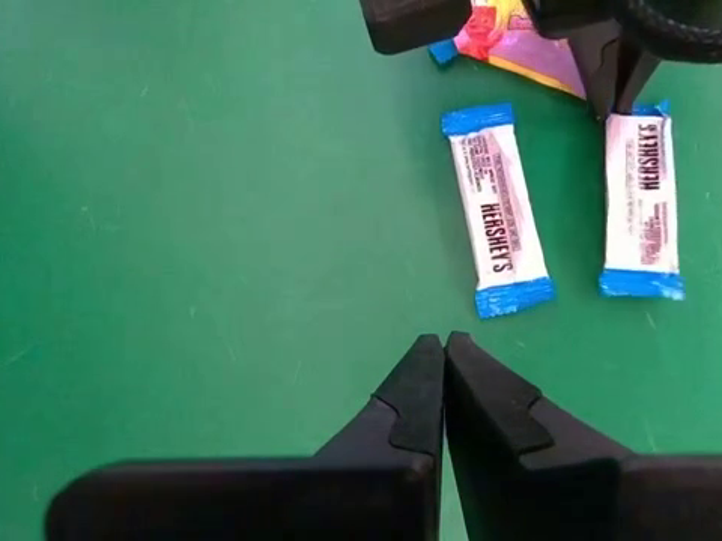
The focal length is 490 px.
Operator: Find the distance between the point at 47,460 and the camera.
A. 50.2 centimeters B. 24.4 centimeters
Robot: B.
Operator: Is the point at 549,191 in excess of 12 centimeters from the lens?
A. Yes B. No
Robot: A.
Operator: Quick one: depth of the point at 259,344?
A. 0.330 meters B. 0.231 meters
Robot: B.
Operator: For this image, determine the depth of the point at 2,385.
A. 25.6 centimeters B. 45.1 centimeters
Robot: A.
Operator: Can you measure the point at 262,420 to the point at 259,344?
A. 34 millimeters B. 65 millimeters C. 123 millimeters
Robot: A.
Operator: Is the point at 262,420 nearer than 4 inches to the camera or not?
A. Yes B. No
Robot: B.
